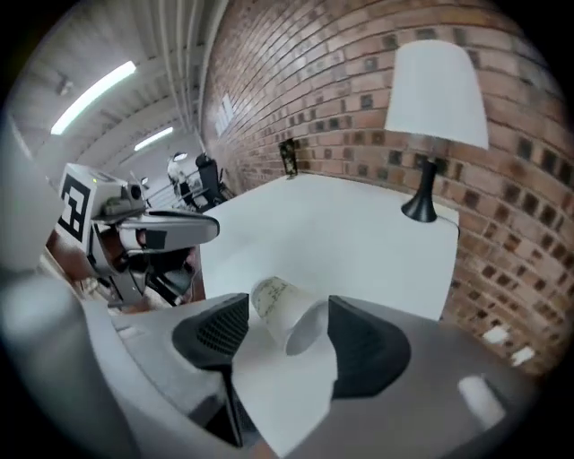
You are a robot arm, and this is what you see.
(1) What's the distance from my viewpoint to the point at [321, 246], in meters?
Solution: 0.282m.
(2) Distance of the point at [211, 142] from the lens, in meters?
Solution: 2.894m.
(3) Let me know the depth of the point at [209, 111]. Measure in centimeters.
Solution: 182.0cm.
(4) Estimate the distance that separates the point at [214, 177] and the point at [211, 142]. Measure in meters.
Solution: 2.392m.
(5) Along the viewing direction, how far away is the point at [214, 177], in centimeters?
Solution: 150.9cm.
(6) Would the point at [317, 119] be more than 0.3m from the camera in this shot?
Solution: Yep.
